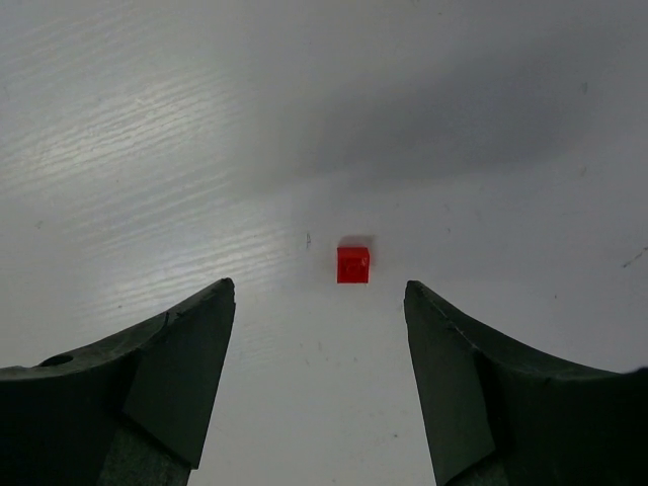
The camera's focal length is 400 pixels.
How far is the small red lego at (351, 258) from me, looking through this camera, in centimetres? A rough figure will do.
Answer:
20
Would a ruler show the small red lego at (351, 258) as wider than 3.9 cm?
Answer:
No.
